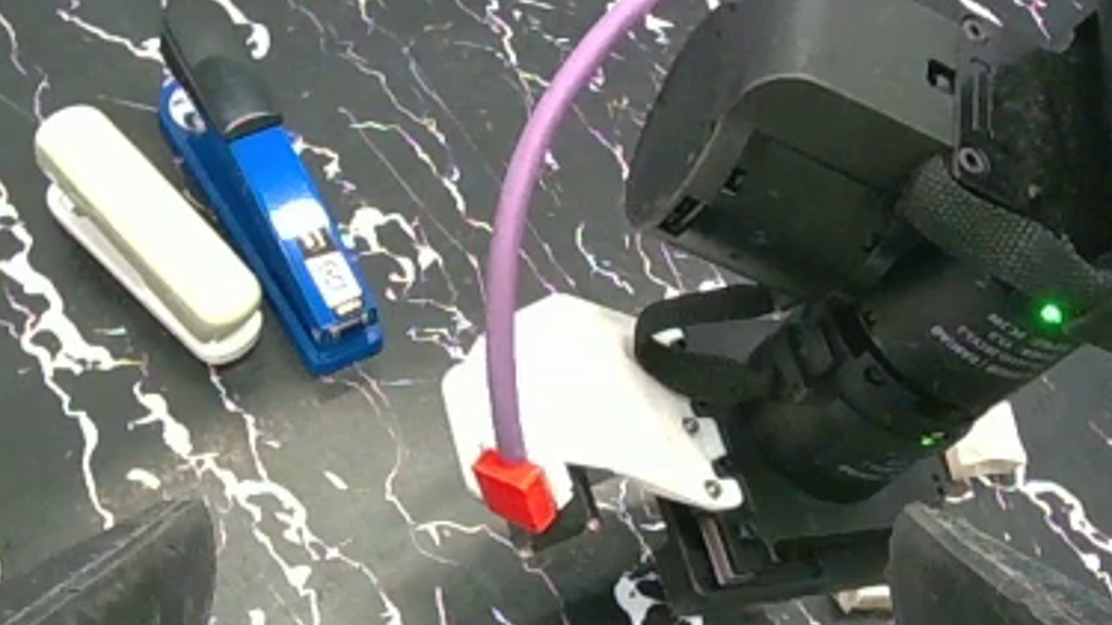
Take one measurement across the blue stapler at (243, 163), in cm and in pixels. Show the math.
Real size ~ 14.9 cm
Opposite edges: (167, 24), (352, 361)
Size in pixels = sqrt((352 - 167)**2 + (361 - 24)**2) = 384 px
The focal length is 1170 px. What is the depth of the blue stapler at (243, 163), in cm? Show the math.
Distance from the camera = focal length * real size / size in pixels = 1170 * 14.9 / 384 = 45.4 cm
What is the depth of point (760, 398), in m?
0.328
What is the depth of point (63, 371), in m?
0.437
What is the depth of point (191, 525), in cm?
14.4
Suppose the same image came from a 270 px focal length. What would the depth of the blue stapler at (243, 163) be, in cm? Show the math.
Distance from the camera = focal length * real size / size in pixels = 270 * 14.9 / 384 = 10.5 cm
